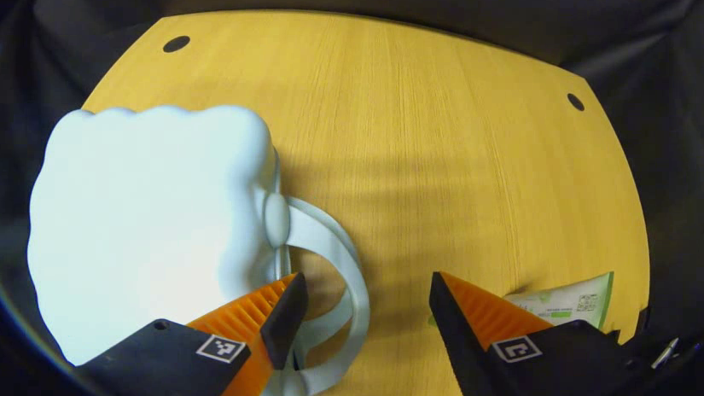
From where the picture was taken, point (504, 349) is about 0.069 metres away.
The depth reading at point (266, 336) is 0.095 metres.
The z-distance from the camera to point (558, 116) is 0.362 metres.
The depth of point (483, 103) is 0.340 metres.
